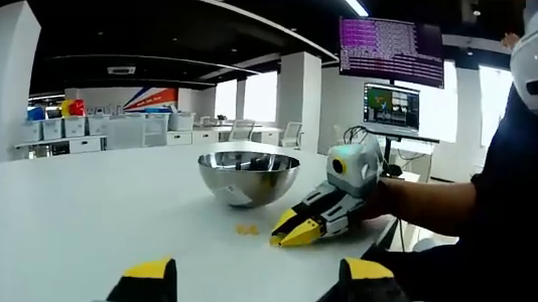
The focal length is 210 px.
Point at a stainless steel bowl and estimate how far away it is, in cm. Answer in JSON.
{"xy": [244, 178], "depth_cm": 32.4}
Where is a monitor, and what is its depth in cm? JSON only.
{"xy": [385, 49], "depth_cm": 86.5}
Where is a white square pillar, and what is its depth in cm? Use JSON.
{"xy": [299, 78], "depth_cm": 453.5}
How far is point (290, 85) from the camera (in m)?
4.732
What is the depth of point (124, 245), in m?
0.233
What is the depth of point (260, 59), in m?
5.252
